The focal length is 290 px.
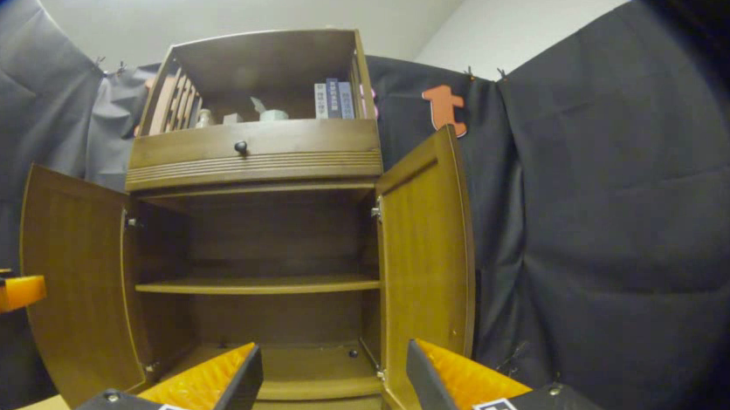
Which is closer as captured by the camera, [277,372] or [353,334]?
[277,372]

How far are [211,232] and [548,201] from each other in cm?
125.8

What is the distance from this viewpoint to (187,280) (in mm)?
544

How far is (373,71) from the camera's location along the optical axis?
1.163 metres

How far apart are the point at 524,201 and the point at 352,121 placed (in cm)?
91.3

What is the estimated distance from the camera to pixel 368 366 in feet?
2.039

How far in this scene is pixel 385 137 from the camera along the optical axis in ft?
3.596

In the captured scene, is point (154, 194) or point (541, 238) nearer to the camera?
point (154, 194)

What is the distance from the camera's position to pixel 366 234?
2.332 ft

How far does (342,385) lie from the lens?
0.514 m

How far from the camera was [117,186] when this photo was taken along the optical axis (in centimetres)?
63.6

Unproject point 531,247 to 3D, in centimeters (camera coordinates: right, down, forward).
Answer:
(71.7, 18.2, 103.6)

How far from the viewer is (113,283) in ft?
1.157

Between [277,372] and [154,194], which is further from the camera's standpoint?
[277,372]

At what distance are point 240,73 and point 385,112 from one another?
0.598m

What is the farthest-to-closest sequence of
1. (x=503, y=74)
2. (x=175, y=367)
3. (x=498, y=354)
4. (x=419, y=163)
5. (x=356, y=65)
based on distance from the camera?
(x=503, y=74), (x=498, y=354), (x=356, y=65), (x=175, y=367), (x=419, y=163)

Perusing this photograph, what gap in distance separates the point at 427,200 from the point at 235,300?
0.721 m

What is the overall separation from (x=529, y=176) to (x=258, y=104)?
3.649 feet

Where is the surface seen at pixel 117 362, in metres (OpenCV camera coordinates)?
(-0.467, 0.334, 0.289)

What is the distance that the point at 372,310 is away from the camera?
670 mm

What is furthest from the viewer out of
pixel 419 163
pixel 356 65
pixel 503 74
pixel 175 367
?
pixel 503 74

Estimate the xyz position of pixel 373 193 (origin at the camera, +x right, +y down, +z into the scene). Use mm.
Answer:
(18, -29, 603)

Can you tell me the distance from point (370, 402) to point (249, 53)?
1222 mm
